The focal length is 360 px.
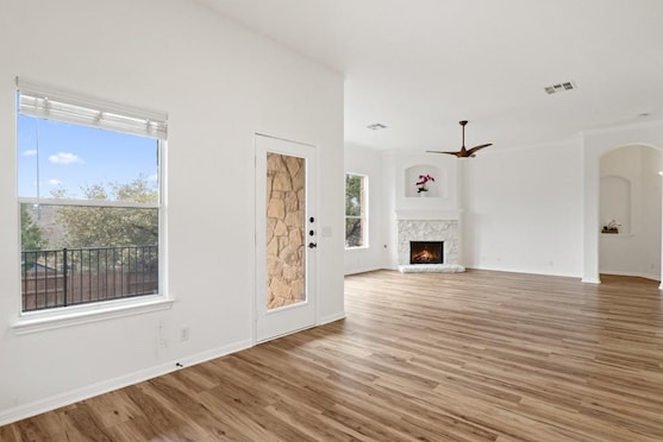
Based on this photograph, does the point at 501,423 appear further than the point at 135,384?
No

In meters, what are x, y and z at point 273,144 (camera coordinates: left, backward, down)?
(0.61, -3.84, -0.81)

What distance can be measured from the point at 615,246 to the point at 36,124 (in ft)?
34.5

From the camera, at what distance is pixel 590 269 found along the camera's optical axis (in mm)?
7236

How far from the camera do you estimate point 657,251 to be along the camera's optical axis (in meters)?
7.79

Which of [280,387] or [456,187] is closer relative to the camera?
[280,387]

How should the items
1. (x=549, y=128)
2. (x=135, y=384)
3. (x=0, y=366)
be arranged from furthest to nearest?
(x=549, y=128)
(x=135, y=384)
(x=0, y=366)

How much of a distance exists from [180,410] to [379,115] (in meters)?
5.42

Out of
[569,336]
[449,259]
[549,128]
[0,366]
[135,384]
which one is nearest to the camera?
[0,366]

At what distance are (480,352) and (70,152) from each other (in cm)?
381

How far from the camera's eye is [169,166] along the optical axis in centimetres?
300

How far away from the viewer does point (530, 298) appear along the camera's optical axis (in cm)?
586

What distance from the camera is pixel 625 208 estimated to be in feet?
27.5

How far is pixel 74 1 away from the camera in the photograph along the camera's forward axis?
8.23 ft

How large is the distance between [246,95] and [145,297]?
2.07 meters

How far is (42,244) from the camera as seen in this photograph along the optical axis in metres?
2.49

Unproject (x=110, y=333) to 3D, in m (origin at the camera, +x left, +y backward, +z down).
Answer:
(1.62, -2.68, 0.83)

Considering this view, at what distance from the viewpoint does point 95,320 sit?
2.61 meters

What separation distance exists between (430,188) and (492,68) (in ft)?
18.4

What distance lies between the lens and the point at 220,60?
11.1 feet

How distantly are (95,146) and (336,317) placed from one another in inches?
124

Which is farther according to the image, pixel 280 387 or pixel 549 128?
pixel 549 128

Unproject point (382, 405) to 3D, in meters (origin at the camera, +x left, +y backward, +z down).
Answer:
(-0.35, -2.45, 1.25)
